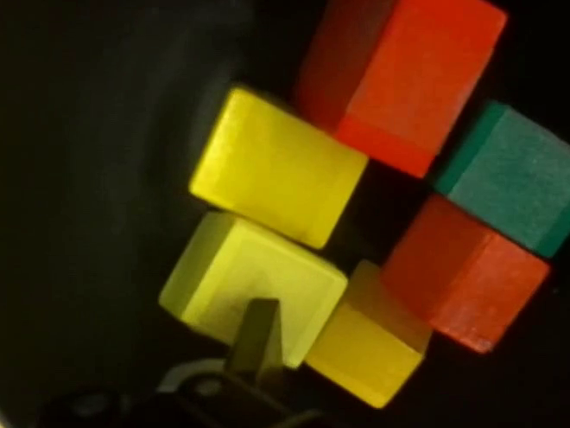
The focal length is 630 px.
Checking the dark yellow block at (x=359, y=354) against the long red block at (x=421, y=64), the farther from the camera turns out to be the dark yellow block.
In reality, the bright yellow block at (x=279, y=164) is 3.6 cm wide.
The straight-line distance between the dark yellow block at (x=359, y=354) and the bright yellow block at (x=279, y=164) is 5.3 cm.
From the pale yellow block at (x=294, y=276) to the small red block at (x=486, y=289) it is 4.6 cm.
